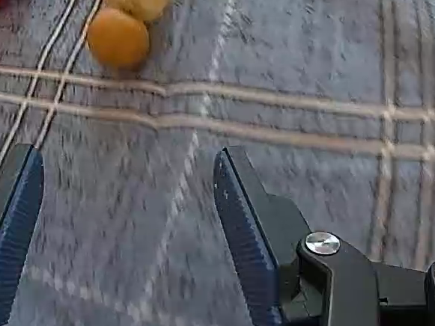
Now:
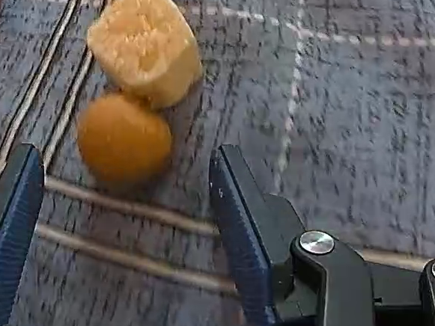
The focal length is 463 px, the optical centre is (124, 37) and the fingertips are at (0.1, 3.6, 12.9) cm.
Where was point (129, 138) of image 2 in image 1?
[119, 31]
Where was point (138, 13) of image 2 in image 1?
out of view
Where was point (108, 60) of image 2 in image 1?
out of view
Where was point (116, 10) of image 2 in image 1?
out of view
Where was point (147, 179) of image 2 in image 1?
[134, 63]
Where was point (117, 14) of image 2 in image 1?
out of view
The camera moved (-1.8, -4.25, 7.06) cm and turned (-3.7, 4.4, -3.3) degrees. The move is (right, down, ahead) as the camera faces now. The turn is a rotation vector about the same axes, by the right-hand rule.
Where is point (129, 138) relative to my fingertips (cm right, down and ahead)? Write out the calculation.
Same point in image 1: (119, 31)
Lens distortion: small
Corrected for the turn = (119, 31) rotated by (3.7, -4.4, 3.3) degrees = (85, 0)
Shift in y = 0 - 138 = -138 px
Pixels from centre = 0 - 37 = -37 px
Depth = (focal length * move down - pixels from centre * move ahead) / shift = (463 * (-4.25) - (-37) * 7.06) / (-138) = (-1967.75 - (-261.22)) / (-138) = -1706.53 / (-138) = 12.4 cm
Right of the camera = (x - centre x) * depth / focal length = (129 - 124) * 12.4 / 463 = 0.1 cm
Down from the camera = (y - centre y) * depth / focal length = (138 - 37) * 12.4 / 463 = 2.7 cm
Offset = (right, down, depth) - fingertips = (0.1, 2.7, 12.4) - (0.1, 3.6, 12.9) = (0.0, -0.9, -0.5) cm
Would closing now pinch that exact spot? yes
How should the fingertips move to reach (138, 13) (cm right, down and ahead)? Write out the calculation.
Same point in image 1: out of view, so can't triangulate
Depth by eye: about 13.7 cm
Right of the camera = (x - centre x) * depth / focal length = (138 - 124) * 13.7 / 463 = 0.4 cm
Down from the camera = (y - centre y) * depth / focal length = (13 - 37) * 13.7 / 463 = -0.7 cm
Offset = (right, down, depth) - fingertips = (0.4, -0.7, 13.7) - (0.1, 3.6, 12.9) = (0.3, -4.3, 0.8) cm
Would closing now pinch that exact spot? no
